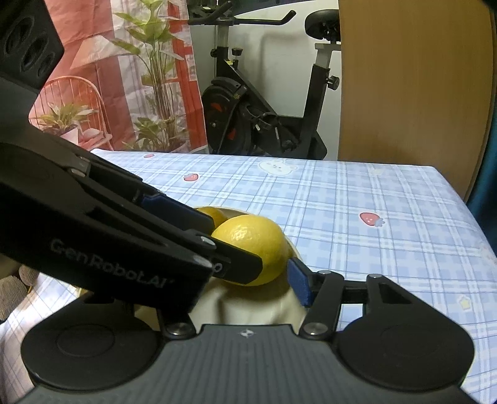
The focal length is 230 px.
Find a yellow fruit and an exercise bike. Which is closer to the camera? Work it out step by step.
Yellow fruit: pixel (256, 235), depth: about 16.5 cm
Exercise bike: pixel (242, 125), depth: about 118.0 cm
Depths: 16.5 < 118.0
Closer: yellow fruit
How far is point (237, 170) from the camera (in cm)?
37.8
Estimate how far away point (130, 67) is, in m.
0.84
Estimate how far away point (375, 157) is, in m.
0.44
